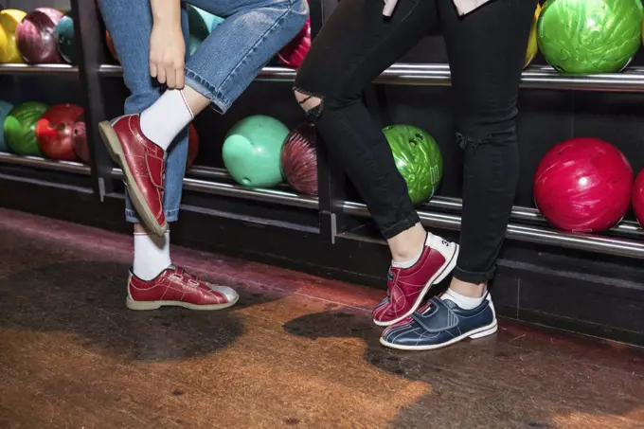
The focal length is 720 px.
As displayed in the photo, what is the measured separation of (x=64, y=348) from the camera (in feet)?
5.59

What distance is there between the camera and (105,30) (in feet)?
8.52

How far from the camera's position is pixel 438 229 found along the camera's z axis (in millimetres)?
2094

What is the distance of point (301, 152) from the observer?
2.12m

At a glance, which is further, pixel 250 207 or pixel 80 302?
pixel 250 207

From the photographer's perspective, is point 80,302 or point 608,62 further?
point 80,302

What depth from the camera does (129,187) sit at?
62.9 inches

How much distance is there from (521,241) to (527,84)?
50 centimetres

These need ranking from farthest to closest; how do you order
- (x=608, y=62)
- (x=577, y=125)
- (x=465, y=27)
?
(x=577, y=125) → (x=608, y=62) → (x=465, y=27)

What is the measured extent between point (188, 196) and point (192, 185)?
0.40 meters

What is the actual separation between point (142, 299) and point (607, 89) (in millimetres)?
1274

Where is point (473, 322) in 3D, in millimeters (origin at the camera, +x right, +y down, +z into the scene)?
(352, 251, 1681)

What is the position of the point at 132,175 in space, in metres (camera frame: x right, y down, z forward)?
(-0.42, -0.09, 1.58)

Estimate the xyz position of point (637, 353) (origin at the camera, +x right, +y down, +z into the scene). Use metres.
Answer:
(0.70, 0.31, 1.61)

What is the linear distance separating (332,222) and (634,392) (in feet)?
3.13

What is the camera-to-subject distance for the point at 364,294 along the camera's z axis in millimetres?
2035

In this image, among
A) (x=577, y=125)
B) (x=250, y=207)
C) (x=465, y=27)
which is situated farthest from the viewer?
(x=250, y=207)

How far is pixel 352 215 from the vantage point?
7.18 feet

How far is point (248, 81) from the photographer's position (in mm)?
1692

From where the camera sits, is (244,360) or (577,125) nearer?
(244,360)

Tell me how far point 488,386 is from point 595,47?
79 cm

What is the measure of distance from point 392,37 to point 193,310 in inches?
35.6

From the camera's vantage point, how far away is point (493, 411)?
1363mm
